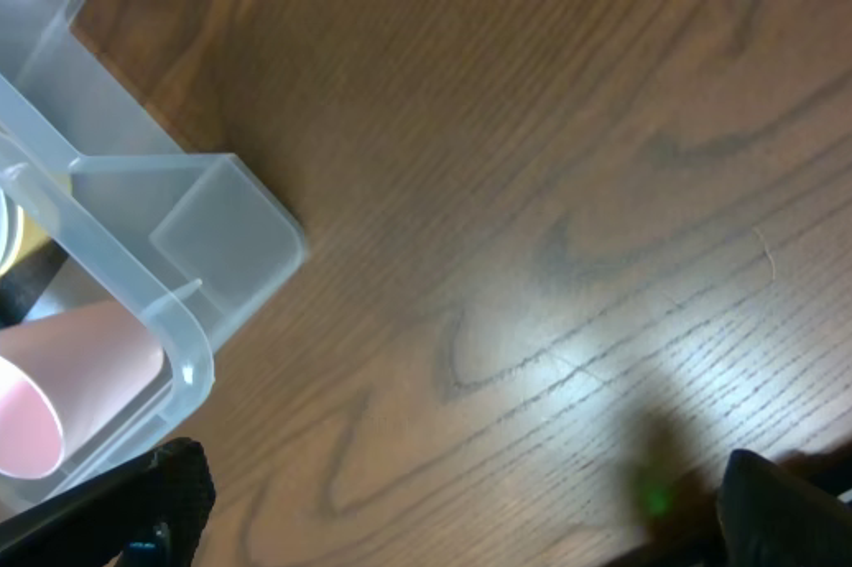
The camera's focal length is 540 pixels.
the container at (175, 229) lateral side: Left
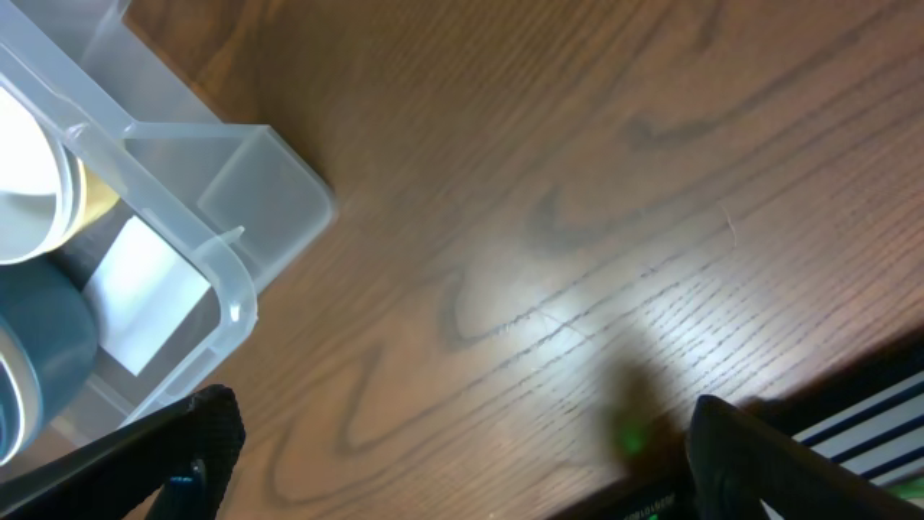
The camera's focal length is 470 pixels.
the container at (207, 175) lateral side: Left
